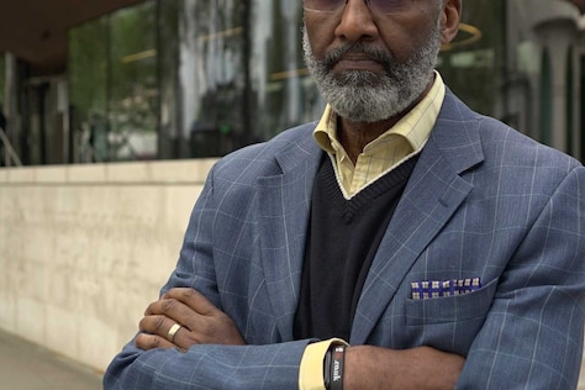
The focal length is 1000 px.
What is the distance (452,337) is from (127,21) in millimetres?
17079

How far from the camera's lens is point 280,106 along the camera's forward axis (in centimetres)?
1574

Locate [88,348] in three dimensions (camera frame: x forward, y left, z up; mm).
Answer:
(8355, 1683, -1270)

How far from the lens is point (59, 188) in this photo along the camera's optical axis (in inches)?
354

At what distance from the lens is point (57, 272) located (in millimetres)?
9069

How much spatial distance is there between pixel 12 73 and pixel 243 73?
1022 cm

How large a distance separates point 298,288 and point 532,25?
16.5 meters

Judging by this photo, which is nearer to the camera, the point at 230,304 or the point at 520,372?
the point at 520,372

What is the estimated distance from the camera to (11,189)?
1043 centimetres

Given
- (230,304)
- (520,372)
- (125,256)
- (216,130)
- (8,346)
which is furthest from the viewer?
(216,130)

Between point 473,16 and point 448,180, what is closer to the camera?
point 448,180

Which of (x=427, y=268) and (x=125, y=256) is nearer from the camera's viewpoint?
(x=427, y=268)

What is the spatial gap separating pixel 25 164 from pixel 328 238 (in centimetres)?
2370

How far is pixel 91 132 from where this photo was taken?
19.2 metres

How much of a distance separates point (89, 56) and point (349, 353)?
61.5ft

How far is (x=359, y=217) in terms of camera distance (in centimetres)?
172

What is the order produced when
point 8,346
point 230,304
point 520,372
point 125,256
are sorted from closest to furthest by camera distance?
point 520,372 < point 230,304 < point 125,256 < point 8,346

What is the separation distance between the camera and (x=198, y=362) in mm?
1677

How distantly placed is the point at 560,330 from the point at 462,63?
15.5 metres

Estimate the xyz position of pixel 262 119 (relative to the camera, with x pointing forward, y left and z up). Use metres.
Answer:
(15.79, 0.47, 1.20)

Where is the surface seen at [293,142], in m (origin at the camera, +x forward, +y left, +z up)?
(1.90, 0.00, 0.10)

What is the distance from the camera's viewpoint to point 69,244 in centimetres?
875

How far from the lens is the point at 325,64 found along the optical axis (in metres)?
1.72
